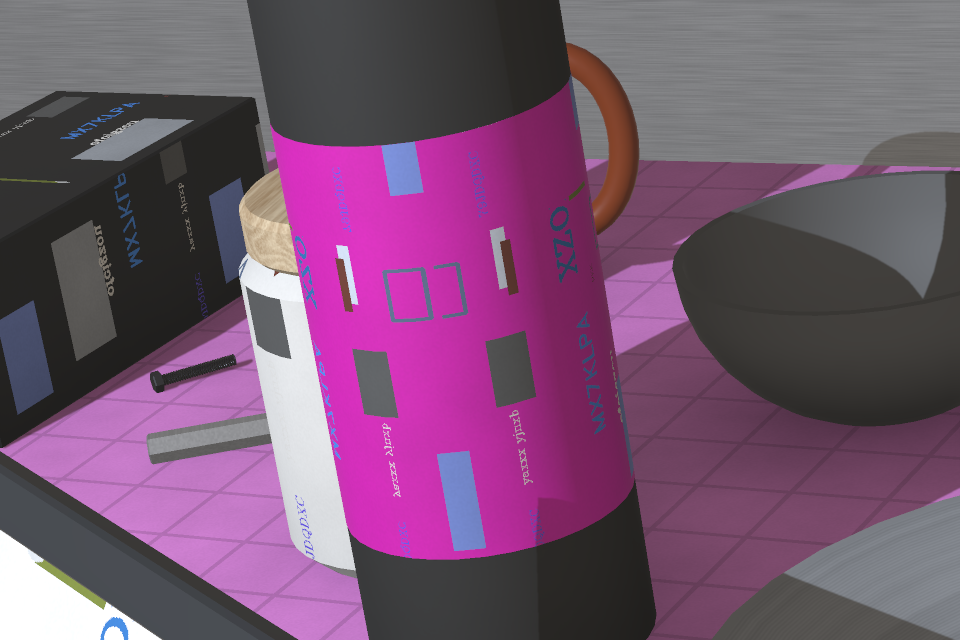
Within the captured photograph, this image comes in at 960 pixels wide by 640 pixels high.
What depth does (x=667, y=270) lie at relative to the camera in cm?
115.6

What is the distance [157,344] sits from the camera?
1.16 metres

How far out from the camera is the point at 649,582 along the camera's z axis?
2.965 feet

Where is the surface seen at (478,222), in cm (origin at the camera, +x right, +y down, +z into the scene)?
(0.0, -2.4, 83.6)

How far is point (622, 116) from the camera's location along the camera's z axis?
1.12 meters

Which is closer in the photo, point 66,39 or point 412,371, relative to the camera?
point 412,371

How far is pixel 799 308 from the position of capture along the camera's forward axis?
1058 mm

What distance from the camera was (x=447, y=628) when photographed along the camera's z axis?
87.5cm

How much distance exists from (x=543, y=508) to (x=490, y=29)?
0.12m

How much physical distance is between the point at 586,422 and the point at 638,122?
584 millimetres

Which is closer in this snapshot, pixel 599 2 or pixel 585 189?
pixel 585 189

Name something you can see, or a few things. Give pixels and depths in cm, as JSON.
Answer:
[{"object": "bolt", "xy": [189, 372], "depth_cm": 112.7}]

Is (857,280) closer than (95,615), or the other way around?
(95,615)

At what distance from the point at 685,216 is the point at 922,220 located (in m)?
0.16

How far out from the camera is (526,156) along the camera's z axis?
0.84 m

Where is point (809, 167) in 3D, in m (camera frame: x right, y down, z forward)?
(0.117, -0.054, 1.232)

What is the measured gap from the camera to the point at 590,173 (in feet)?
4.15

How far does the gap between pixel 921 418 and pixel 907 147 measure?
15.56 inches
